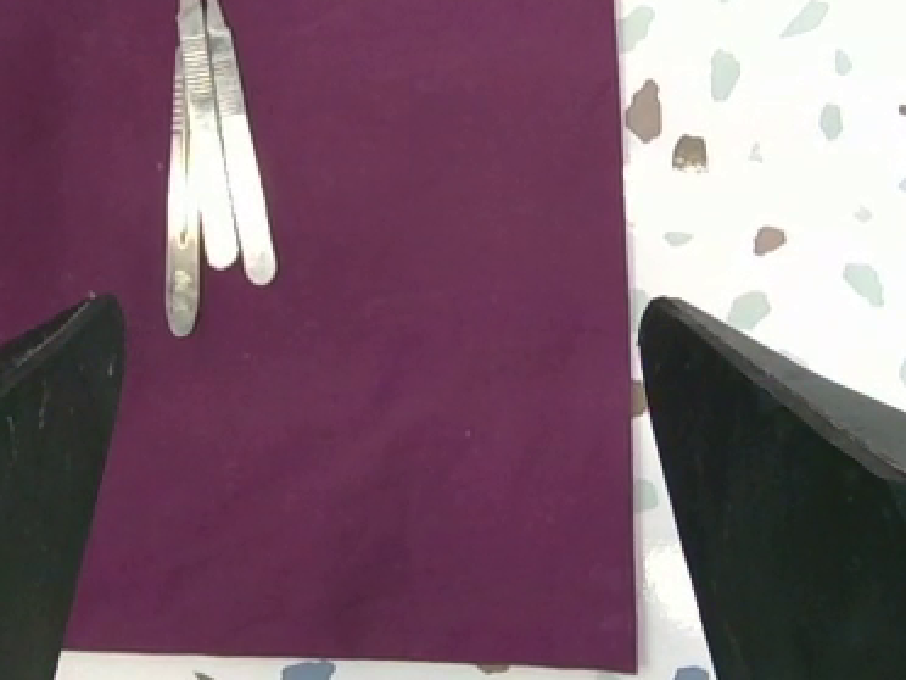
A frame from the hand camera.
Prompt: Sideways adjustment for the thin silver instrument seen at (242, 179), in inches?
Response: left: 2.0 in

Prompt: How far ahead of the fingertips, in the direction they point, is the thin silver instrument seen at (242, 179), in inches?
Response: 5.5 in

